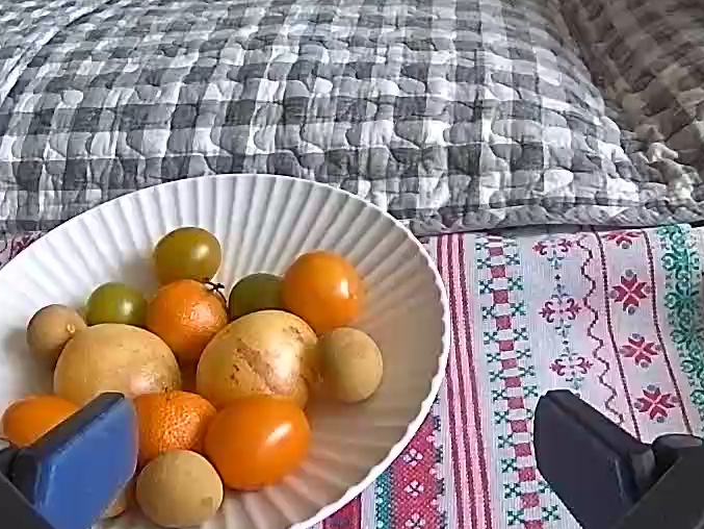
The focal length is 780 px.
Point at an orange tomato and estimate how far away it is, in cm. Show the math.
Position in the image: (257, 438)
Edge pixels: (211, 462), (305, 415)
Size in the image = √((305 − 211)² + (462 − 415)²) = 105 px
Physical size ≈ 3.6 cm
Depth = focal length × physical size ÷ size in the image = 780 × 3.6 ÷ 105 = 26.7 cm
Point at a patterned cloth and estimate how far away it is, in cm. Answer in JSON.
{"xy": [615, 317], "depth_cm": 32.2}
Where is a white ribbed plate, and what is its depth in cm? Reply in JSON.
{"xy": [268, 218], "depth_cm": 36.5}
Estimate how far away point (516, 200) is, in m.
0.355
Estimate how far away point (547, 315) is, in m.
0.327
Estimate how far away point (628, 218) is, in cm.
33.7
